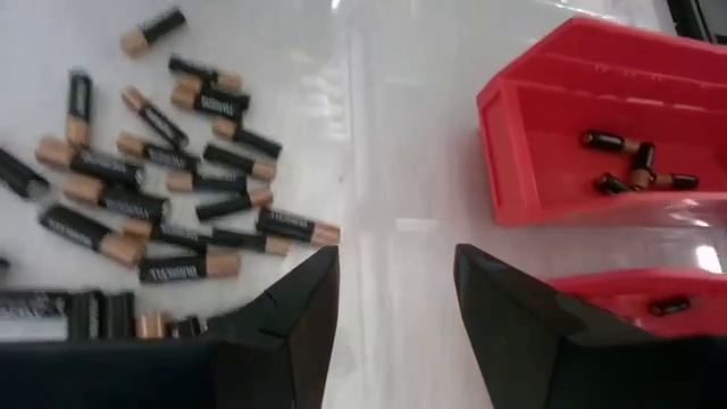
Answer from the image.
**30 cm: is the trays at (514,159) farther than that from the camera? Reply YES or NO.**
NO.

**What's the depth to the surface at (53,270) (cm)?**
18.4 cm.

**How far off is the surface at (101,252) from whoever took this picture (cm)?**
18.4 cm.

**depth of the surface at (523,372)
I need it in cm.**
7.0 cm.

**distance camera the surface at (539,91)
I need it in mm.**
247 mm.

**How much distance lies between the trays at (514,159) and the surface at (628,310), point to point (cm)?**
15.7 cm.

